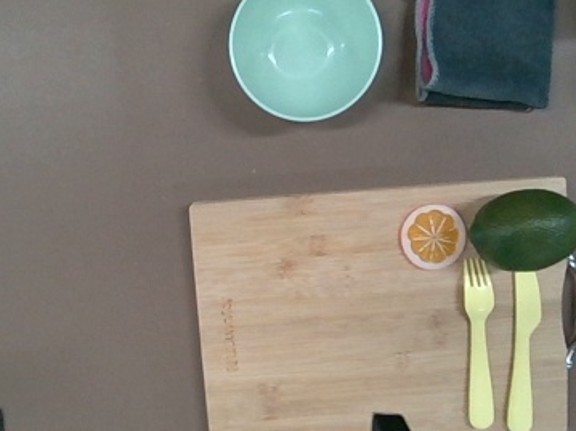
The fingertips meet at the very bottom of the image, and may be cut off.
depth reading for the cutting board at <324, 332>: 55.7 cm
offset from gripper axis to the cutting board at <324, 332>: right 9.5 cm; down 10.2 cm
